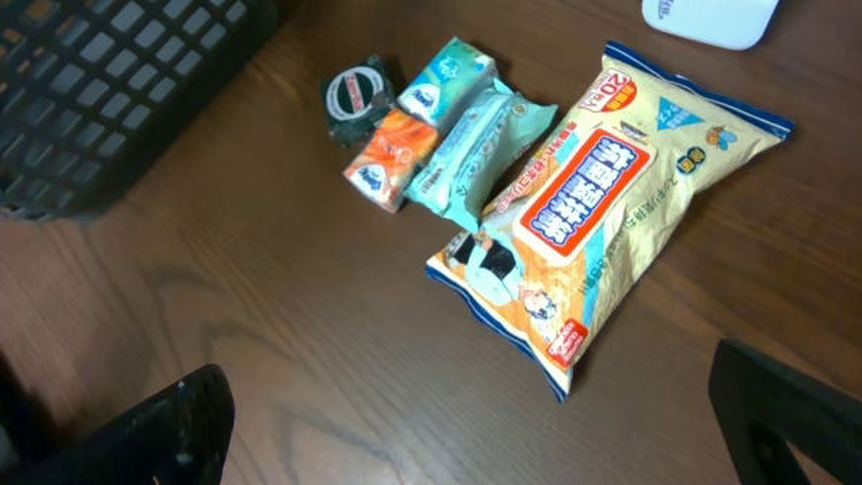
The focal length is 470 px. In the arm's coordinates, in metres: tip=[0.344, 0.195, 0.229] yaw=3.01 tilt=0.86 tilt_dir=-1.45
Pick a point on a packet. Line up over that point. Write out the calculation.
Packet: pixel (501, 123)
Spot straight below the gripper: (559, 413)
Offset right in the picture ≈ -0.021 m
Offset up in the picture ≈ 0.190 m
Picture right, in the arm's axes = (cos(yaw), sin(yaw)) = (cos(3.01), sin(3.01)) = (-0.991, 0.131)
Picture up, in the arm's axes = (-sin(yaw), cos(yaw)) = (-0.131, -0.991)
Move = offset right * picture right + offset up * picture up = -0.021 * (-0.991, 0.131) + 0.190 * (-0.131, -0.991) = (-0.004, -0.191) m
New position = tip + move = (0.344, 0.195) + (-0.004, -0.191) = (0.340, 0.004) m
Distance to move = sqrt((-0.004)^2 + (-0.191)^2) = 0.191 m
Lined up before moving (within 0.02 m)? 0.191 >= 0.02, so no
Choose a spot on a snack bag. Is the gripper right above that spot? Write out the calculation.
Snack bag: pixel (653, 136)
Spot straight below the gripper: (559, 413)
Offset right in the picture ≈ 0.076 m
Offset up in the picture ≈ 0.160 m
Picture right, in the arm's axes = (cos(yaw), sin(yaw)) = (cos(3.01), sin(3.01)) = (-0.991, 0.131)
Picture up, in the arm's axes = (-sin(yaw), cos(yaw)) = (-0.131, -0.991)
Move = offset right * picture right + offset up * picture up = 0.076 * (-0.991, 0.131) + 0.160 * (-0.131, -0.991) = (-0.096, -0.149) m
New position = tip + move = (0.344, 0.195) + (-0.096, -0.149) = (0.248, 0.046) m
Distance to move = sqrt((-0.096)^2 + (-0.149)^2) = 0.177 m
Lined up (within 0.02 m)? 0.177 >= 0.02, so no
